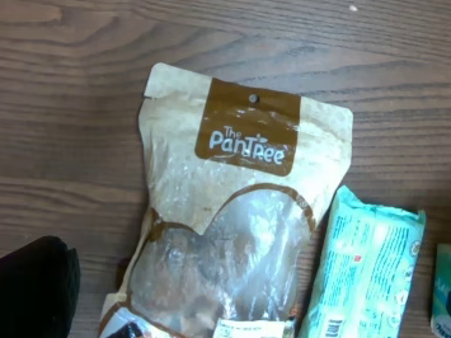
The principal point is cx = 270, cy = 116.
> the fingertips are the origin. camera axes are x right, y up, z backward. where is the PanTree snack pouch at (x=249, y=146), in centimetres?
-1.3, 1.3, -19.1
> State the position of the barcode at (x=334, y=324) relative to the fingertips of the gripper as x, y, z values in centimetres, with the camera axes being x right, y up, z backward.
4.9, -12.0, -20.8
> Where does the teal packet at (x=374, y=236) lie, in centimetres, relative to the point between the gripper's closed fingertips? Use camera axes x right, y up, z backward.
7.8, -5.5, -20.8
